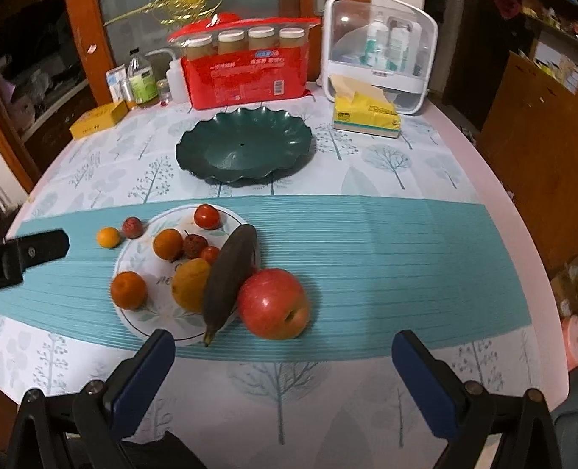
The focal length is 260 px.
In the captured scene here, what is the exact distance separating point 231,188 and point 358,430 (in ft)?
1.182

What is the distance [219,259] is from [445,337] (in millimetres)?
267

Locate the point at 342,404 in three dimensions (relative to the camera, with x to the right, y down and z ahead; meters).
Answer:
(0.054, 0.163, 0.208)

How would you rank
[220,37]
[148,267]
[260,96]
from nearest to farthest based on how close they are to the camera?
[148,267]
[220,37]
[260,96]

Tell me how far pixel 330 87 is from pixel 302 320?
548 millimetres

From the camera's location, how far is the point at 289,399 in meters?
0.213

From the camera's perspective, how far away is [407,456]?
16.6cm

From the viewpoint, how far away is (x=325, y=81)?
0.544 m

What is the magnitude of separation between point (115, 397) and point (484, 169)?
0.666 m

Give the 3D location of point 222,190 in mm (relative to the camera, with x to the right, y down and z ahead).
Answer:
(-101, -68, 385)

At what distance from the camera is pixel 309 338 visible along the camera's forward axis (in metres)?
0.252

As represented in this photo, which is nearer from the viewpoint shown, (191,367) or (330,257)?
(191,367)

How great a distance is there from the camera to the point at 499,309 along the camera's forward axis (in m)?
0.259

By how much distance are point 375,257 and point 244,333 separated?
18.2cm

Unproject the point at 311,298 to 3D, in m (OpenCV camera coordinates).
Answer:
(0.025, 0.070, 0.279)

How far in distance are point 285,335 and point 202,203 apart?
0.778ft

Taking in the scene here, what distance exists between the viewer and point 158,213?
36.0cm

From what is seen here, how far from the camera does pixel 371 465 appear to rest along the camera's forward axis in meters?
0.165

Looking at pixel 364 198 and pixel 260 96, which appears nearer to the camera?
pixel 364 198

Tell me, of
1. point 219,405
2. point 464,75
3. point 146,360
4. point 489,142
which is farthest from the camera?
point 464,75

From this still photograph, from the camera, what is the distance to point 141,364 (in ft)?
0.254

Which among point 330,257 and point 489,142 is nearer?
point 330,257

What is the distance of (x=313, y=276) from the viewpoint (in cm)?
29.7
